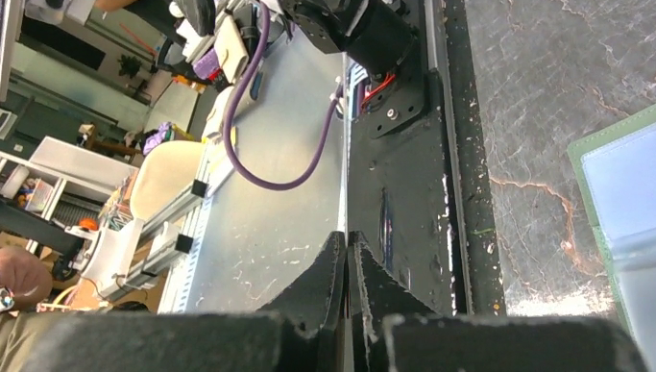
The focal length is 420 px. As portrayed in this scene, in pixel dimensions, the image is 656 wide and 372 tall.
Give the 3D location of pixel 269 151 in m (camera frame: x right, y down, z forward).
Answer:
(-0.084, -0.050, 0.615)

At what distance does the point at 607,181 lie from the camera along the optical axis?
21.8 cm

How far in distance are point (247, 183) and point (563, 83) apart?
18.11 inches

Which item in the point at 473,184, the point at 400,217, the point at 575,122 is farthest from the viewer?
the point at 400,217

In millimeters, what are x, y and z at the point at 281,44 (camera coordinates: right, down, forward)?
(-82, -256, 761)

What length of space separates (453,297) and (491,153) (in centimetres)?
10.9

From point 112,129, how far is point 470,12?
551.8cm

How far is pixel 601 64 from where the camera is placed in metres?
0.259

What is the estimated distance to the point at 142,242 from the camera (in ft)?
2.941

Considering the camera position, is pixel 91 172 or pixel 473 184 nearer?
pixel 473 184

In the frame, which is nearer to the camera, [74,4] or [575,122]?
[575,122]

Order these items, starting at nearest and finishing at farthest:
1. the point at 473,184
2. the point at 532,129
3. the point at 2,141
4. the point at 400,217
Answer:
1. the point at 532,129
2. the point at 473,184
3. the point at 400,217
4. the point at 2,141

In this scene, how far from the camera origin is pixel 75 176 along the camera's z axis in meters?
3.366

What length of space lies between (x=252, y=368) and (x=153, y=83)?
6.192m

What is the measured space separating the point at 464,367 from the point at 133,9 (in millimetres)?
1648

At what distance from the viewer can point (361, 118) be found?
1.475 feet

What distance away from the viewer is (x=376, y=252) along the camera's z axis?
35.1 cm

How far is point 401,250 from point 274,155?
12.41 inches

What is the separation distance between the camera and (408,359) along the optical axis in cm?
3.1

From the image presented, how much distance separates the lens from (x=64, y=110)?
15.991 feet

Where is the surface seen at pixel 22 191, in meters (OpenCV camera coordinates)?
(-2.371, 0.047, 3.344)

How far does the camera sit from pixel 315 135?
0.523 meters
